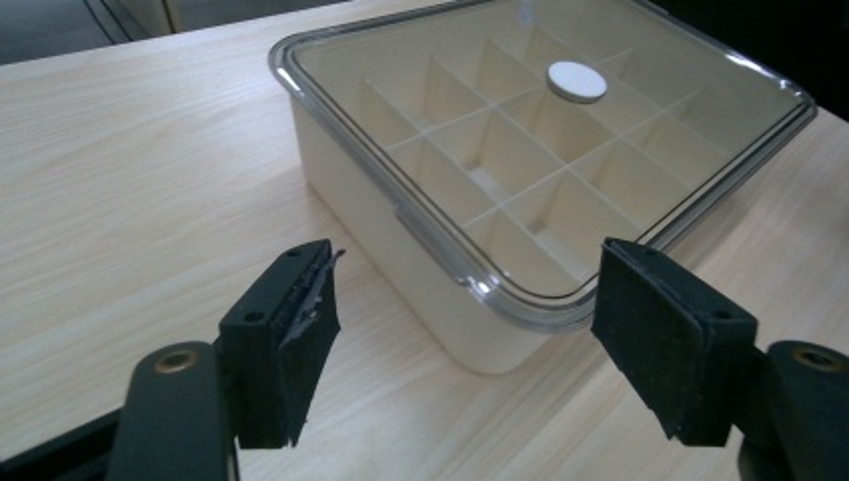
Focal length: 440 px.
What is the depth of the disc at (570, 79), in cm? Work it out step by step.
Actual size ≈ 3.6 cm
Edge pixels: (548, 68), (603, 96)
Apparent size = √((603 − 548)² + (96 − 68)²) = 62 px
Depth = focal length × actual size ÷ apparent size = 440 × 3.6 ÷ 62 = 25.5 cm
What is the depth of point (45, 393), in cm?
18.7
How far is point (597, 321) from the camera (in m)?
0.100
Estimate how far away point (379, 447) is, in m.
0.195
